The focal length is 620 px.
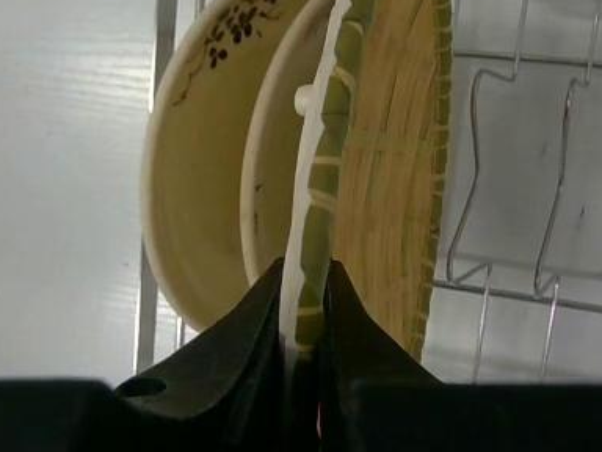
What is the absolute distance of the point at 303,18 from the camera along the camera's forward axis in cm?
18.2

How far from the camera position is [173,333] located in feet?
1.19

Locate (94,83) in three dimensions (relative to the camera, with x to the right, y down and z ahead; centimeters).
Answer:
(-11.7, -8.1, 35.2)

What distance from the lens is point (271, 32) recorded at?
0.756 feet

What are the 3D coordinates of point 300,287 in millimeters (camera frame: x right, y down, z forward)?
(0, 11, 107)

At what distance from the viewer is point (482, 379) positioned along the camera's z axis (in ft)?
1.04

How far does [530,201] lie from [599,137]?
4.4 centimetres

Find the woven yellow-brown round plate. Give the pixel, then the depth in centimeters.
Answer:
(388,123), 18.3 centimeters

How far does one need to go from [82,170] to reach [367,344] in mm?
306

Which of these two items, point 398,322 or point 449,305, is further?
point 449,305

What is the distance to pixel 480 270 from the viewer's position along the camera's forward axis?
12.15 inches

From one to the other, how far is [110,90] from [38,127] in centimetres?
5.3

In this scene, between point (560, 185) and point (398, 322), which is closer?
point (398, 322)

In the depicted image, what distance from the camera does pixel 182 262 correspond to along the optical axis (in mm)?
204

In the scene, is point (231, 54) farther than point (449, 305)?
No

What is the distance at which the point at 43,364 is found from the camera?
1.276 ft

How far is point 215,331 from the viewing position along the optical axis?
0.327 feet

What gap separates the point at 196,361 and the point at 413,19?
13.3cm
